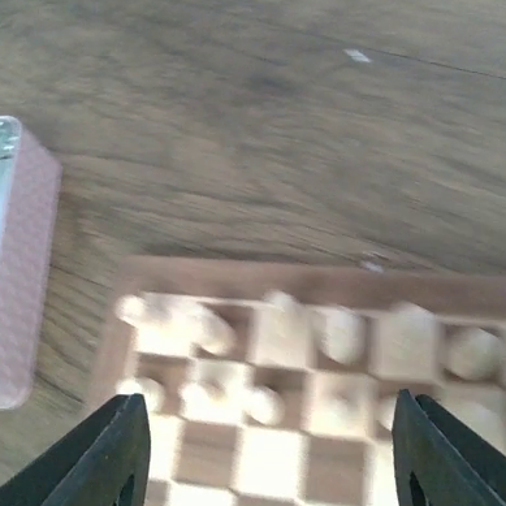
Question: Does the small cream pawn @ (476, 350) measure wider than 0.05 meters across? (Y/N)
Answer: N

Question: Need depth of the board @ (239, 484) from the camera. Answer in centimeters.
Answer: 23.7 centimeters

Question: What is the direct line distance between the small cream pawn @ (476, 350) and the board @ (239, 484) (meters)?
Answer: 0.129 meters

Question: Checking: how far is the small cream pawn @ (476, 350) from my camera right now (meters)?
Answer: 0.243 meters

